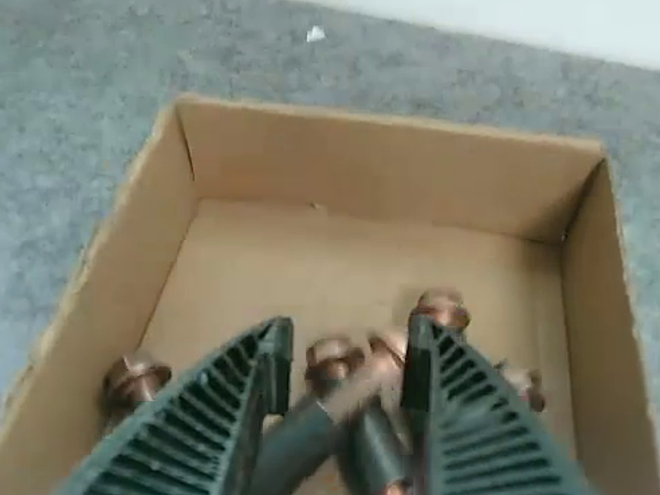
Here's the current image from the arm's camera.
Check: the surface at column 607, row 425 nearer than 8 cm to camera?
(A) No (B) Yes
A
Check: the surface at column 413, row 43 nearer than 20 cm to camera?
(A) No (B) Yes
A
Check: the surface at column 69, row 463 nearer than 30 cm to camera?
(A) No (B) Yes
B
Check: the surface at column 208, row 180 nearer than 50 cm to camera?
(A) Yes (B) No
A
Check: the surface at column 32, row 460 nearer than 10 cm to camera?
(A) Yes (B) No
B
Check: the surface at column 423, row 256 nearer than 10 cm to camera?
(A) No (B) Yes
A
